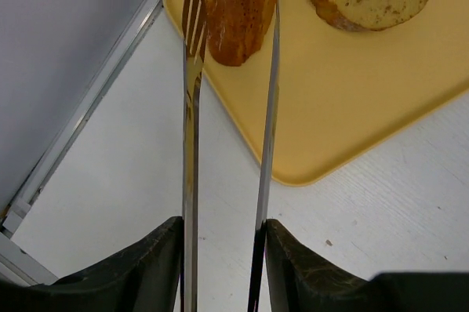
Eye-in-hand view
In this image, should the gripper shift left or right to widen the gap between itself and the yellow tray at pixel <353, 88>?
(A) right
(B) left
B
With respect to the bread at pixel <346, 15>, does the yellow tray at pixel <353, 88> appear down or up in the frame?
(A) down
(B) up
A
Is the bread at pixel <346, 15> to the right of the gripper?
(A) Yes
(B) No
A
